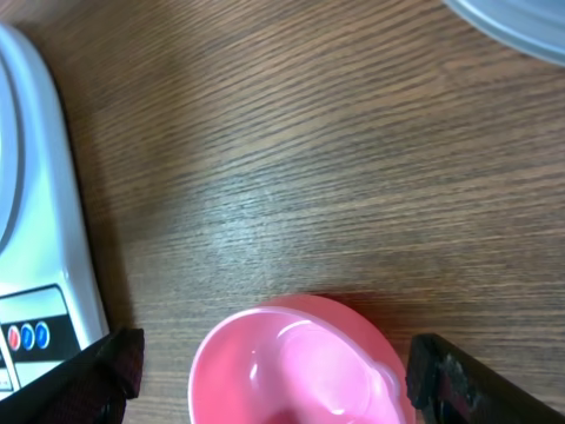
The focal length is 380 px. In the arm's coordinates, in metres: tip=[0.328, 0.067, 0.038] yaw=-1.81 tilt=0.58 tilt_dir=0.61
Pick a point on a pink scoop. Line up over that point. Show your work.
Pink scoop: at (286, 370)
Where the gripper would land: (317, 316)
Error right in the image ~ -0.018 m
Error up in the image ~ -0.029 m
Image right, in the arm's axes = (cos(yaw), sin(yaw)) = (cos(-1.81), sin(-1.81)) = (-0.237, -0.972)
Image up, in the arm's axes = (-sin(yaw), cos(yaw)) = (0.972, -0.237)
Move = error right * image right + error up * image up = -0.018 * (-0.237, -0.972) + (-0.029) * (0.972, -0.237) = (-0.024, 0.024) m
New position = tip + move = (0.328, 0.067) + (-0.024, 0.024) = (0.304, 0.091) m
Distance to move = sqrt((-0.024)**2 + 0.024**2) = 0.034 m
Lined up before the move (within 0.02 m)? 0.034 >= 0.02, so no
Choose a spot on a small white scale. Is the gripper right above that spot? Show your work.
Small white scale: at (17, 316)
Where the gripper would land: (317, 316)
Error right in the image ~ -0.169 m
Error up in the image ~ -0.028 m
Image right, in the arm's axes = (cos(yaw), sin(yaw)) = (cos(-1.81), sin(-1.81)) = (-0.237, -0.972)
Image up, in the arm's axes = (-sin(yaw), cos(yaw)) = (0.972, -0.237)
Move = error right * image right + error up * image up = -0.169 * (-0.237, -0.972) + (-0.028) * (0.972, -0.237) = (0.013, 0.171) m
New position = tip + move = (0.328, 0.067) + (0.013, 0.171) = (0.341, 0.238) m
Distance to move = sqrt(0.013**2 + 0.171**2) = 0.171 m
Lined up (within 0.02 m)? 0.171 >= 0.02, so no
